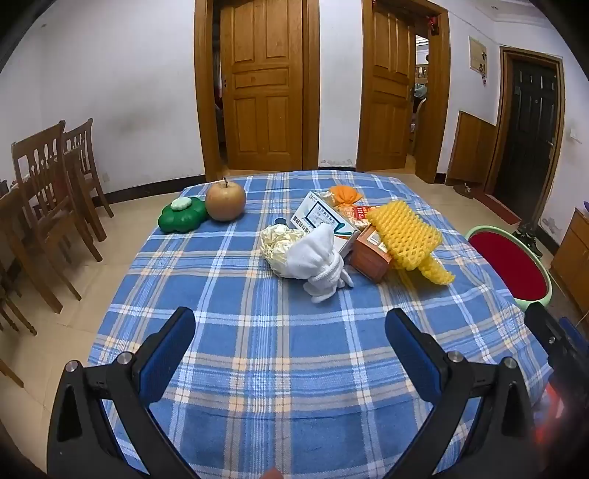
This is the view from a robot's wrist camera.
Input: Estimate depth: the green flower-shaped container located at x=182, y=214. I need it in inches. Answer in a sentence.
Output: From the lens, the green flower-shaped container located at x=182, y=214 is about 13.3 inches away.
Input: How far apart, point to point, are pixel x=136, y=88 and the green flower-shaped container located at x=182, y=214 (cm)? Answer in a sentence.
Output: Taking depth into account, pixel x=136, y=88 and the green flower-shaped container located at x=182, y=214 are 185.4 centimeters apart.
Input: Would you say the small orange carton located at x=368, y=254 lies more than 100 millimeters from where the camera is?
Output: yes
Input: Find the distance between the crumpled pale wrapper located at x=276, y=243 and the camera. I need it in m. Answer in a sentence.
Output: The crumpled pale wrapper located at x=276, y=243 has a depth from the camera of 0.253 meters.
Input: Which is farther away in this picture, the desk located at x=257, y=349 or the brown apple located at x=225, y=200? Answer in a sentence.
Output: Of the desk located at x=257, y=349 and the brown apple located at x=225, y=200, the more remote from the camera is the brown apple.
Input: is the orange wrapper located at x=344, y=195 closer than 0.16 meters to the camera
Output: no
